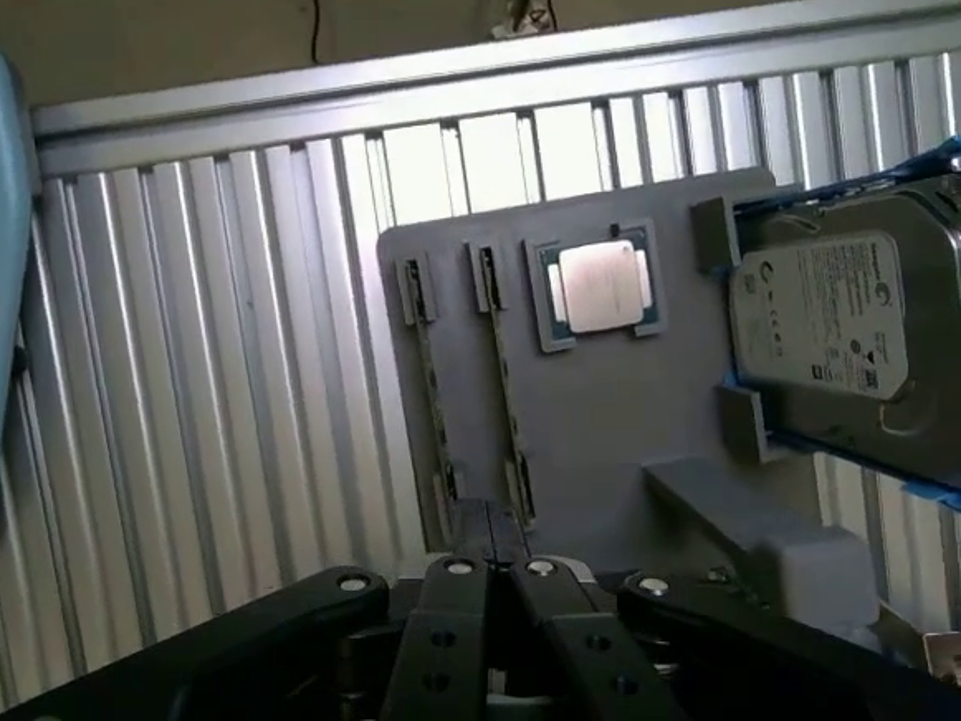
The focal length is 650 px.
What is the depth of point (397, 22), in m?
1.173
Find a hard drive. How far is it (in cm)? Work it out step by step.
Location: (846, 291)
Opposite edges: (845, 195), (845, 453)
Apparent size = 453 − 195 = 258 px
Physical size ≈ 10.1 cm
Distance = focal length × physical size ÷ apparent size = 650 × 10.1 ÷ 258 = 25.4 cm
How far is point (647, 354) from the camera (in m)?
0.336
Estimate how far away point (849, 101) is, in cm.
34.1
